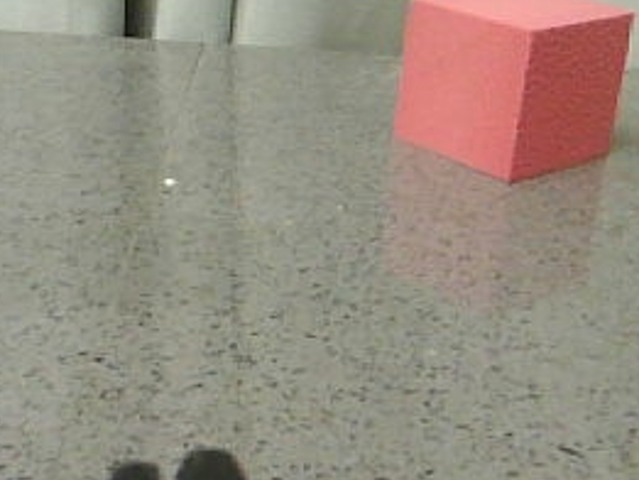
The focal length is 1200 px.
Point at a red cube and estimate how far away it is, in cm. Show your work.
Pixel: (512, 69)
Edges: (404, 61), (616, 100)
Apparent size = √((616 - 404)² + (100 - 61)²) = 216 px
Physical size ≈ 8.3 cm
Distance = focal length × physical size / apparent size = 1200 × 8.3 / 216 = 46.1 cm
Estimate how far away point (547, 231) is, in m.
0.419
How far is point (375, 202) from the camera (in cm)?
44.0
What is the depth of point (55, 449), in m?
0.289
